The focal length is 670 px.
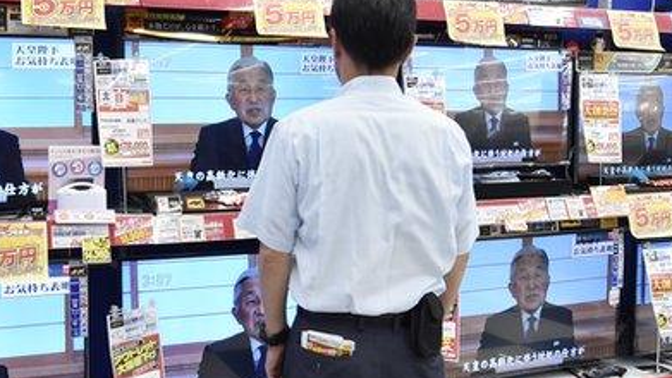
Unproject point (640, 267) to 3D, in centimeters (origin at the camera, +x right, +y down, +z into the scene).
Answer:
(104, 26, 285)

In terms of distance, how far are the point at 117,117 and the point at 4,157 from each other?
0.32m

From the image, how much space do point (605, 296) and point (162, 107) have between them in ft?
5.91

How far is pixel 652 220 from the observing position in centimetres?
267

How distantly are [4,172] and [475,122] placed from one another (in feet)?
5.00

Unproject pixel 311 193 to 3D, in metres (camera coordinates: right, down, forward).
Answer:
(-0.06, 0.00, 1.25)

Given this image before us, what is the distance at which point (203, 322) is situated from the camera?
78.5 inches

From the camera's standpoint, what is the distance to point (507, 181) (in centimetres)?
244

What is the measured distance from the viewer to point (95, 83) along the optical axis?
1711 mm

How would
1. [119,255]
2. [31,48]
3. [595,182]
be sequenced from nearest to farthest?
[31,48]
[119,255]
[595,182]

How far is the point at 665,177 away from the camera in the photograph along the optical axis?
9.48ft

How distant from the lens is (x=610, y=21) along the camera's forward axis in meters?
2.51

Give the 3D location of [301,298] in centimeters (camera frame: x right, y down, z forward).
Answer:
(-8, 20, 130)

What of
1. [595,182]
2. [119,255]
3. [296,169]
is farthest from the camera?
[595,182]

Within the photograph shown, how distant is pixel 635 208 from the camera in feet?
8.63

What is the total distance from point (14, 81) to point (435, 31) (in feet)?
4.97

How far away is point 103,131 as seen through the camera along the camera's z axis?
5.59 feet

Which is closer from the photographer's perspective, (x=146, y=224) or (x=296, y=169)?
(x=296, y=169)

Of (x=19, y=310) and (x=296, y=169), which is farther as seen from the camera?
(x=19, y=310)

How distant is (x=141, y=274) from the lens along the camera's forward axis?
73.6 inches

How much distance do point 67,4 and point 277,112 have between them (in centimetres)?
73

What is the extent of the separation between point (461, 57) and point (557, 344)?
1.08 meters
